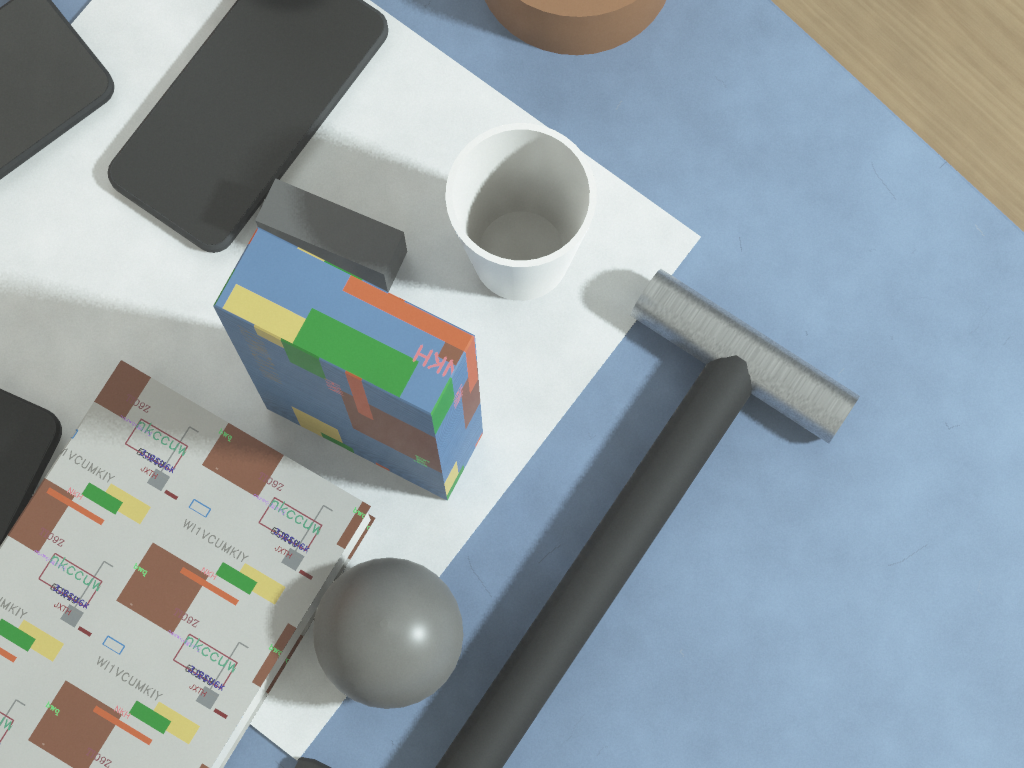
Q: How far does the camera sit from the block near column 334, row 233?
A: 1009 millimeters.
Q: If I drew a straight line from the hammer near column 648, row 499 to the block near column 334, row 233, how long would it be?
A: My estimate is 191 millimeters.
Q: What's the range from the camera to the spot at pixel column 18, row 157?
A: Looks like 1044 millimeters.
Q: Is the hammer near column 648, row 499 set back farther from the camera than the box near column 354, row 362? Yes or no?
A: yes
